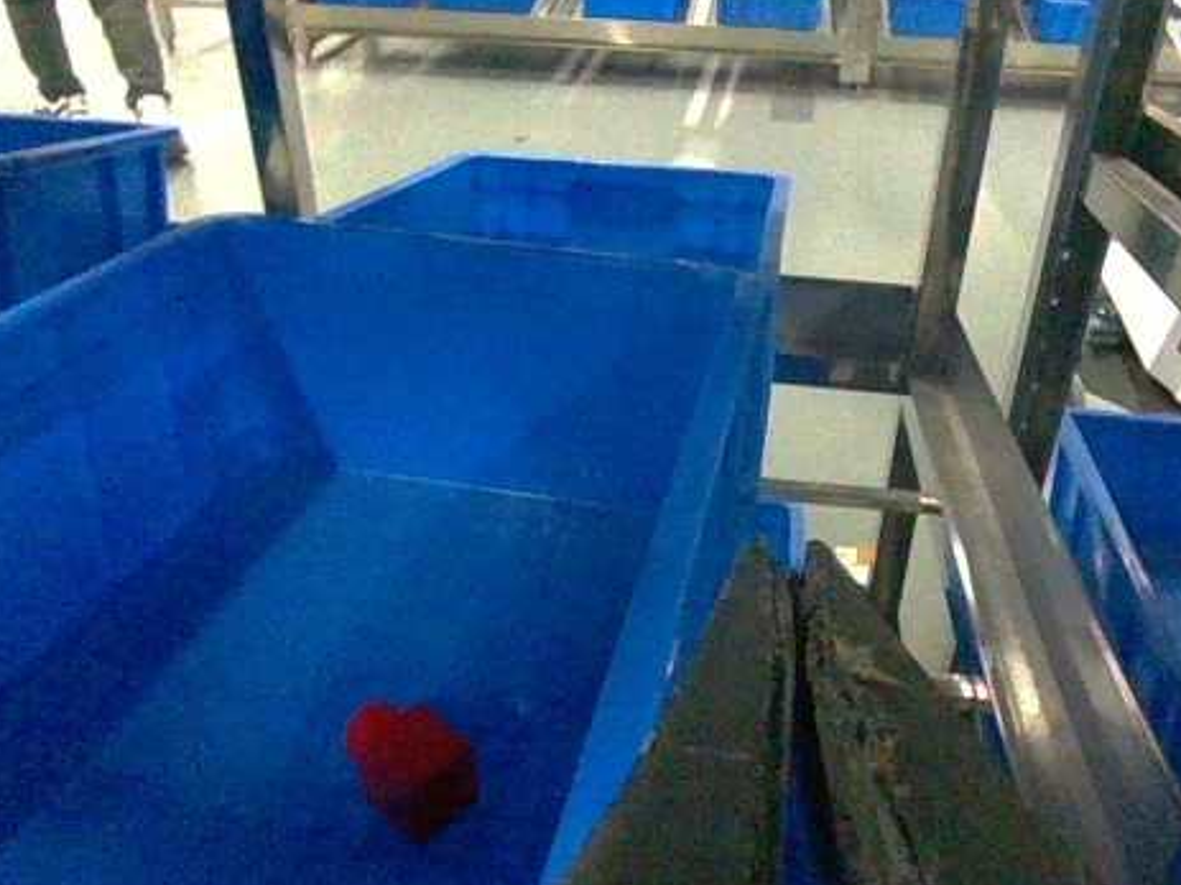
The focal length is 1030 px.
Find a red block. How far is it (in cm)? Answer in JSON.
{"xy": [414, 761], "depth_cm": 40.3}
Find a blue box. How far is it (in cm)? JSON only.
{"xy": [274, 478], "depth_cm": 63.2}
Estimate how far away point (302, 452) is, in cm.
64.4
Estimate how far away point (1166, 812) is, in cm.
42.2
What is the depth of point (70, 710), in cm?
45.9
